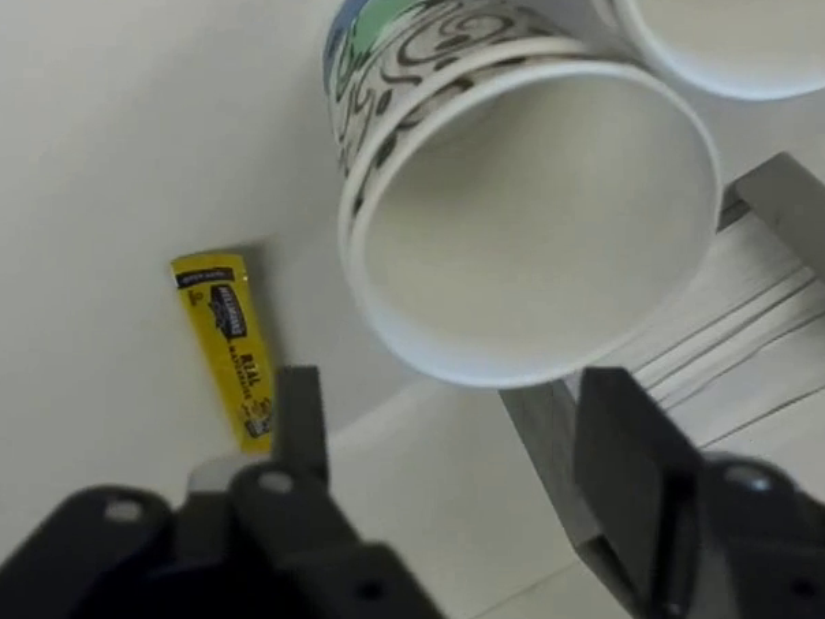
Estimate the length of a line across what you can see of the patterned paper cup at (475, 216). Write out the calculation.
Actual size ≈ 8.9 cm
Edge pixels: (399, 355), (574, 38)
Size in pixels = √((574 − 399)² + (355 − 38)²) = 362 px
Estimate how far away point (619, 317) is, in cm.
26.9
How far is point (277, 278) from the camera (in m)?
0.386
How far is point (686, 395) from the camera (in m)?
0.345
